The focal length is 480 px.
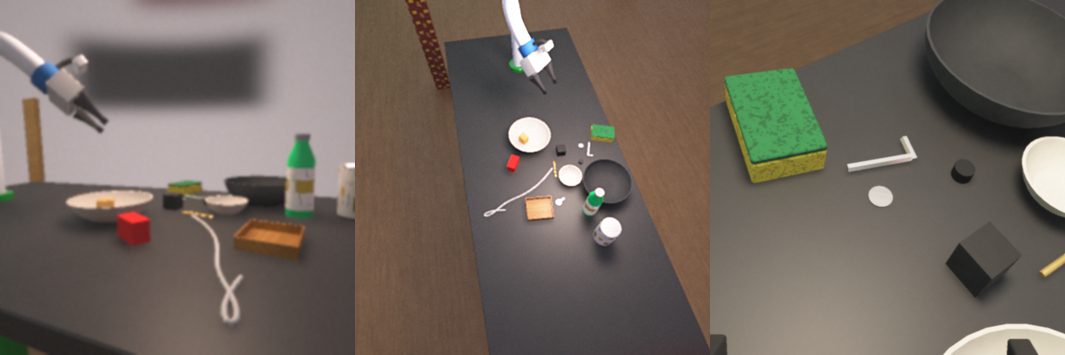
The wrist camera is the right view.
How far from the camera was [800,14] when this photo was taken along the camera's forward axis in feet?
6.067

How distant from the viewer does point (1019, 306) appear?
15.15 inches

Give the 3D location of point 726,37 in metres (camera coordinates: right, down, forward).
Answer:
(-0.570, -0.496, 1.690)

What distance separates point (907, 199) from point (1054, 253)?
13.7cm

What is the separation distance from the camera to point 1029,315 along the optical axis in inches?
15.04

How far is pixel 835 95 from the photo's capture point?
0.482 metres

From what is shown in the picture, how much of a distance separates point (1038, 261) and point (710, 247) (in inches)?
10.62

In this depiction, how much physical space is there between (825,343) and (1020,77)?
0.374 metres

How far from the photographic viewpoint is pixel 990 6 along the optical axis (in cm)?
55.8

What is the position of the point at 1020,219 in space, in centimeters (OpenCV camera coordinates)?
(12.1, 3.8, 43.7)

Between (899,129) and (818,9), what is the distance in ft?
5.168

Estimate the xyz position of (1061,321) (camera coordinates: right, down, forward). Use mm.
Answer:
(139, 115, 385)

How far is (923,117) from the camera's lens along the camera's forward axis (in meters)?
0.489

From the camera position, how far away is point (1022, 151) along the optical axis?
0.490m

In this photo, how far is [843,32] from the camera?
184.0 cm

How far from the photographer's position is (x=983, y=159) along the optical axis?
472 millimetres
